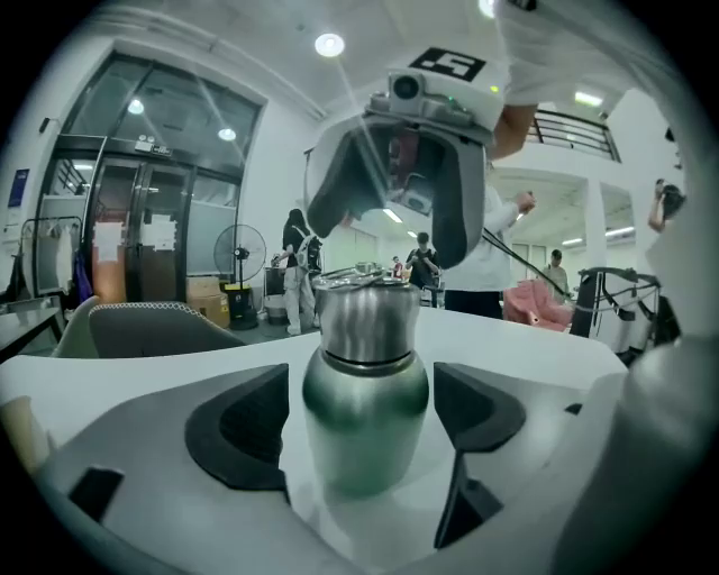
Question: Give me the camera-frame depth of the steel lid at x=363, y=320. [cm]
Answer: ~5.6 centimeters.

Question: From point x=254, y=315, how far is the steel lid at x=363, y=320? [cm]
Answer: ~283.1 centimeters.

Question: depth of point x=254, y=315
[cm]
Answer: ~231.4 centimeters.

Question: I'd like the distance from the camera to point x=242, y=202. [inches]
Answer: ~95.1 inches.

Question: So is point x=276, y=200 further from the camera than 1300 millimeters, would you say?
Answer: Yes.

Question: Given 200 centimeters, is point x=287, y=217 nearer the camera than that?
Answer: No.

